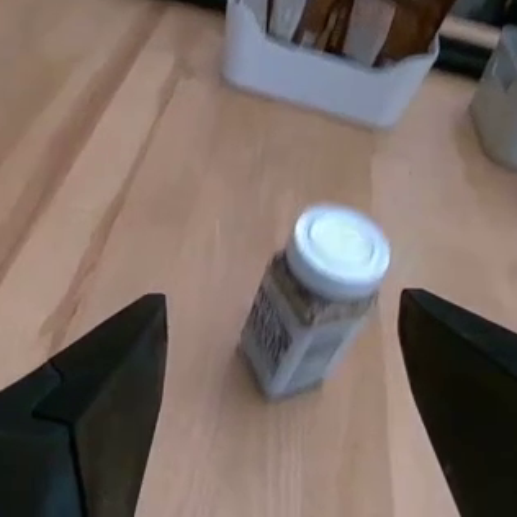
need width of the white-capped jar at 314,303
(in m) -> ~0.050 metres
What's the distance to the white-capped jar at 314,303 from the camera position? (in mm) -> ~235 millimetres
